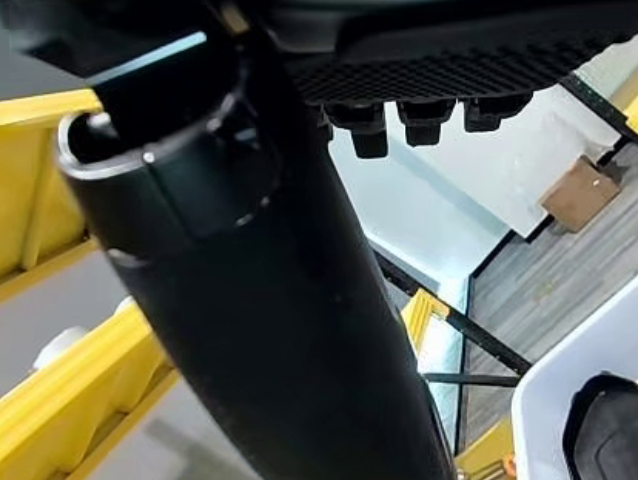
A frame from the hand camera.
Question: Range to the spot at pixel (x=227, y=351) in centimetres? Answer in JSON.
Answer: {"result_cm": 6.3}

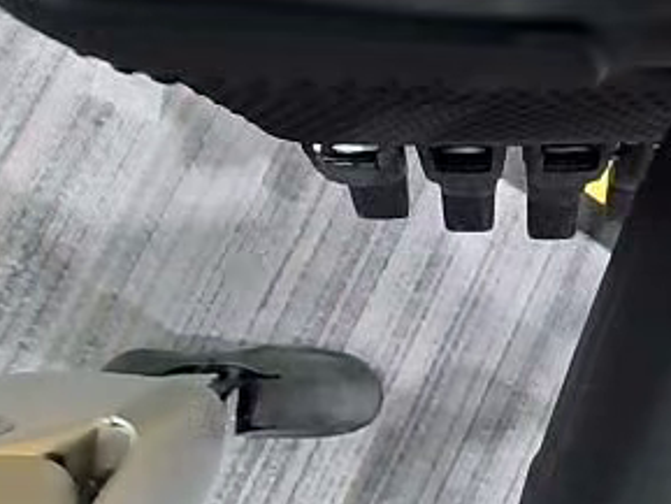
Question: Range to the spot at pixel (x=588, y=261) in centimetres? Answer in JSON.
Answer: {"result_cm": 59.8}

